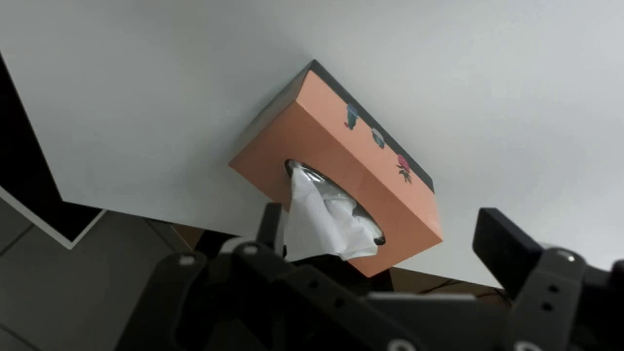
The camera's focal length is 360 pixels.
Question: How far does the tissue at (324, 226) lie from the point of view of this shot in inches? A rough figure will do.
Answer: 13

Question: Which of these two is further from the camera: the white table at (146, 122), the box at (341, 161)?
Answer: white table

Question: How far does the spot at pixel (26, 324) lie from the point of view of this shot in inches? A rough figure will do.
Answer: 34

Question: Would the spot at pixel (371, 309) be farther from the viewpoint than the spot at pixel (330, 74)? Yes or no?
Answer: no

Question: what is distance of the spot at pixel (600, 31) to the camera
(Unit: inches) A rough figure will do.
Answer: 15

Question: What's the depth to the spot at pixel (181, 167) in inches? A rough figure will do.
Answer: 22

